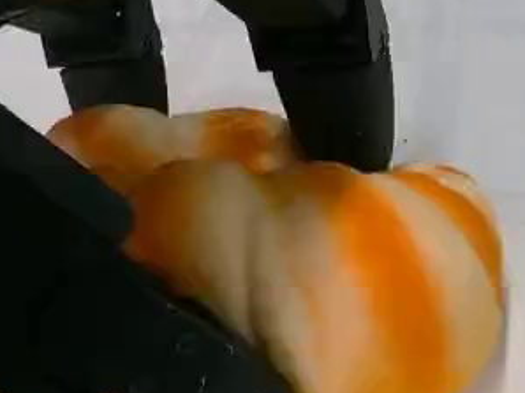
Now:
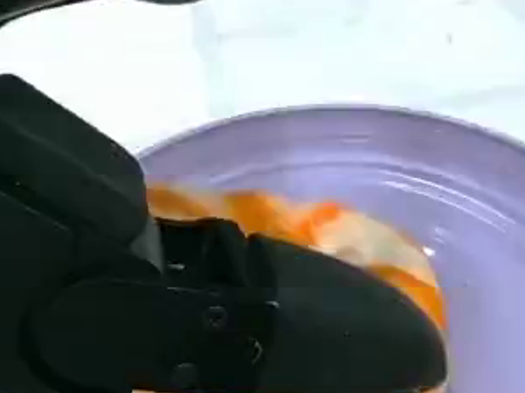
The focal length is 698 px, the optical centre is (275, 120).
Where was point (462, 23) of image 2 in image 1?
out of view
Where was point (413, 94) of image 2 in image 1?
out of view
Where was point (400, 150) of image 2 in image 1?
out of view
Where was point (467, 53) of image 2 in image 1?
out of view
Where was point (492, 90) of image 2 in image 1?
out of view
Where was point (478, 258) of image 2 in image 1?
out of view
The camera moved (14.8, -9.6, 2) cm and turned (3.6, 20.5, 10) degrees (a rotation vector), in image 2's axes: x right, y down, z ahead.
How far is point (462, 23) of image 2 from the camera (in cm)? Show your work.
In image 1: out of view, so can't triangulate
Estimated depth ≈ 39.9 cm
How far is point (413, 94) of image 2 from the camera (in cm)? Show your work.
In image 1: out of view, so can't triangulate
Estimated depth ≈ 33.9 cm
